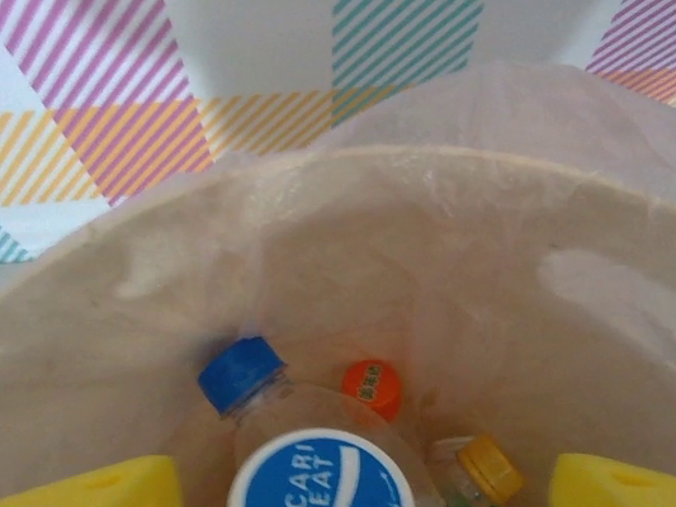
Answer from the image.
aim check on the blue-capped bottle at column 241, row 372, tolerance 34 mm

No

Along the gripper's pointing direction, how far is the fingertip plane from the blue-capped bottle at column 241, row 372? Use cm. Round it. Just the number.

8

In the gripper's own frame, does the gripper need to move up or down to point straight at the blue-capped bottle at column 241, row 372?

down

